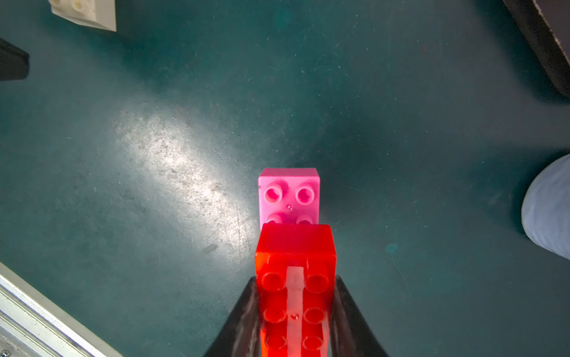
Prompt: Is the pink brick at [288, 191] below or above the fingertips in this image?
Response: above

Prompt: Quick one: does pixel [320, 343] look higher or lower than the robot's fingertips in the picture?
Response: lower

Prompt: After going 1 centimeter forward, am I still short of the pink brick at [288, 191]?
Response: yes

